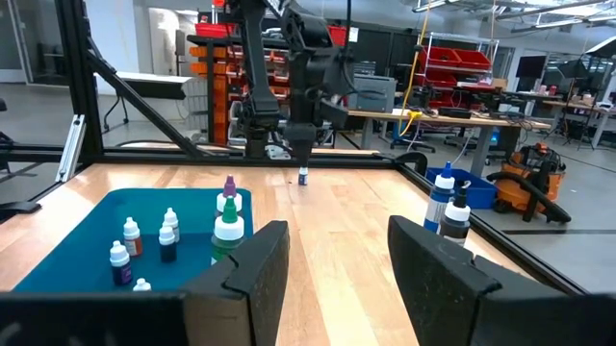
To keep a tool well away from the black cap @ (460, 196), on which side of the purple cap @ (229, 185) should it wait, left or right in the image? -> left
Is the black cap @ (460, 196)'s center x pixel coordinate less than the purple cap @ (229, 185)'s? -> no
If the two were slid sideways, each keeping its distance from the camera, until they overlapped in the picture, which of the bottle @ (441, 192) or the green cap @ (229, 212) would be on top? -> the green cap
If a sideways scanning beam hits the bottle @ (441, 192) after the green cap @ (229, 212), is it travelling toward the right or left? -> right
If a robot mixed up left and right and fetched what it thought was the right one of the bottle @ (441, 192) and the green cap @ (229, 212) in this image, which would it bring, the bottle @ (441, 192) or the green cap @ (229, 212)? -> the green cap
